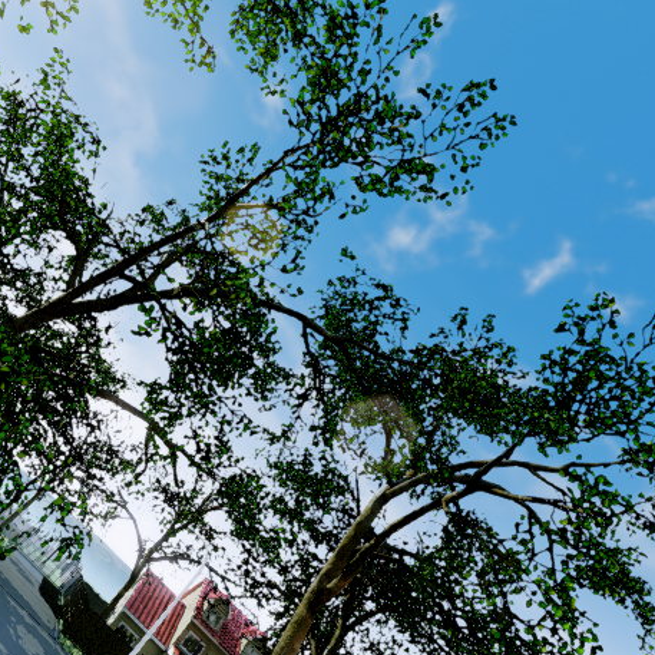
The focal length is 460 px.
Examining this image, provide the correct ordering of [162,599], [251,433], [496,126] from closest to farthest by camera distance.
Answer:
[496,126] < [251,433] < [162,599]

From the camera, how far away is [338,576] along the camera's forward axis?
869 inches

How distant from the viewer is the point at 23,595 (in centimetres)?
3192

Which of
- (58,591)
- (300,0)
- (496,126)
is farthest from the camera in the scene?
(58,591)

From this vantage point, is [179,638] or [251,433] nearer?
[251,433]

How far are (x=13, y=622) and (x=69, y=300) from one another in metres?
25.0

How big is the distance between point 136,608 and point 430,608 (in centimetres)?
3051

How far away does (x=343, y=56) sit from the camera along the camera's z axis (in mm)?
6566

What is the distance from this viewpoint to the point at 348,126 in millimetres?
7182

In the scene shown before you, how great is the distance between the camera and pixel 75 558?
19.0ft

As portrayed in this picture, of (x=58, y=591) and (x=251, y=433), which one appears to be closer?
(x=251, y=433)

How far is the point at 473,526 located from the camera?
17.6 meters

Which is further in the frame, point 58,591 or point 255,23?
point 58,591

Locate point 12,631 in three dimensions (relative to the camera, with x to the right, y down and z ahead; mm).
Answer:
(-15973, 15276, 22681)

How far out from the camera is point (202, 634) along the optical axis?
40817 mm

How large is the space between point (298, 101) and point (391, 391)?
22.0 metres

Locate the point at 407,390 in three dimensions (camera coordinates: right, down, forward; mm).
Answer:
(4326, 3382, 25500)

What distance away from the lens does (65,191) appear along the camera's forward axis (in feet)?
31.3

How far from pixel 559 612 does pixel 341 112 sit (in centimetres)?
1544

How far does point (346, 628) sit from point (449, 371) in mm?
27014

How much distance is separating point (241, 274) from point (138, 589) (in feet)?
149

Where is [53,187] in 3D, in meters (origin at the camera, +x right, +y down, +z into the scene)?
(-5.61, -2.90, 9.04)

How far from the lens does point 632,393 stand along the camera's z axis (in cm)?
1536
